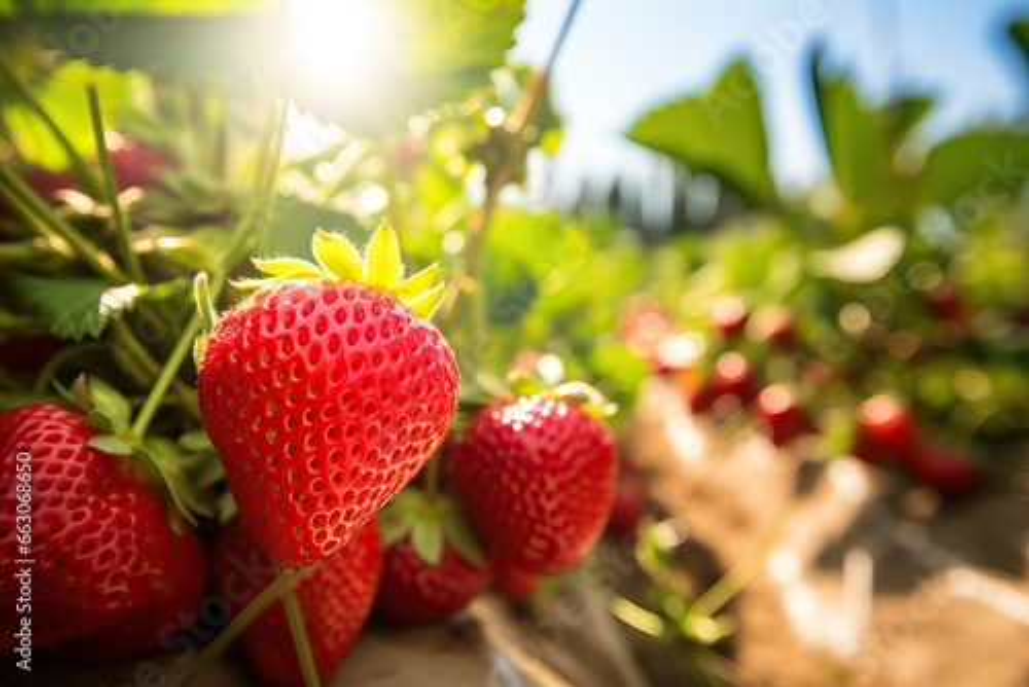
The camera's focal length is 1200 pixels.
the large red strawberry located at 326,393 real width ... 4 cm
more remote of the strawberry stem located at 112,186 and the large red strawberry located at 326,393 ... The strawberry stem
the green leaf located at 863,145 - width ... 5 cm
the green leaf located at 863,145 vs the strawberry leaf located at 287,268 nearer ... The strawberry leaf
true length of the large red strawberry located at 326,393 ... 5 cm
